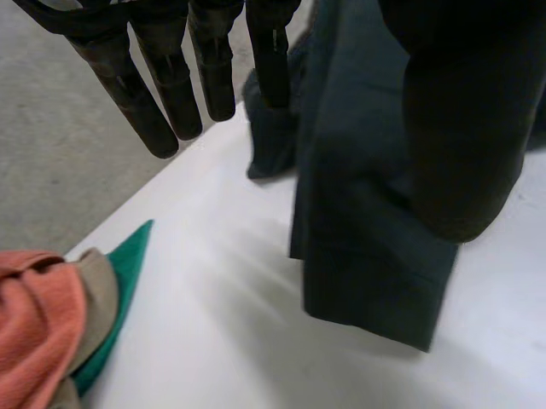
### between pixel (214, 238) and pixel (247, 320) which is further from camera
Answer in JSON.
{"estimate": "pixel (214, 238)"}

### Depth of pixel (25, 35) from the viewer (millimetres)? Answer in JSON.
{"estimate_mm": 494}

### Let me know the depth of pixel (513, 309). I need it in millimetres. Answer in JSON.
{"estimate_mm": 170}

### Which is the more distant of pixel (55, 274) and pixel (496, 325)? Answer in JSON.
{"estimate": "pixel (55, 274)"}

### depth from camera for pixel (200, 158)
I need it in millimetres. Answer in JSON.
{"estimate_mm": 582}

